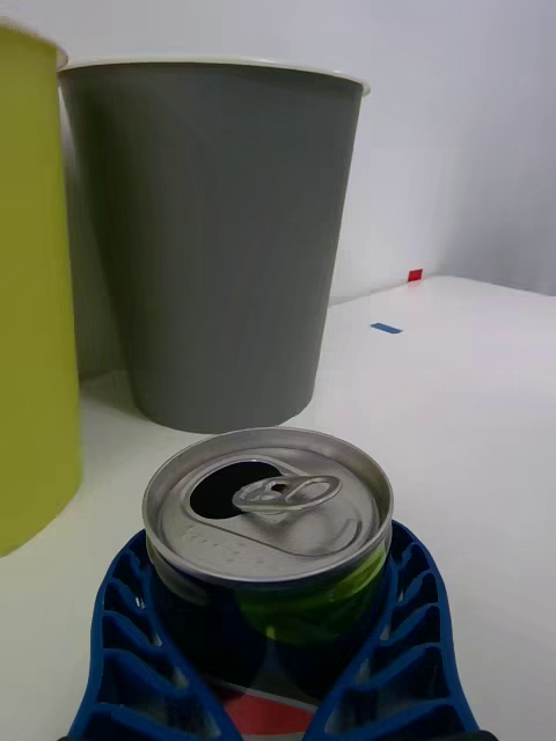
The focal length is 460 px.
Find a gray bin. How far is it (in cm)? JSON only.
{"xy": [217, 227], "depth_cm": 26.6}
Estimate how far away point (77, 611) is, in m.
0.20
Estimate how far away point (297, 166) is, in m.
0.26
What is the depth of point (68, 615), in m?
0.20
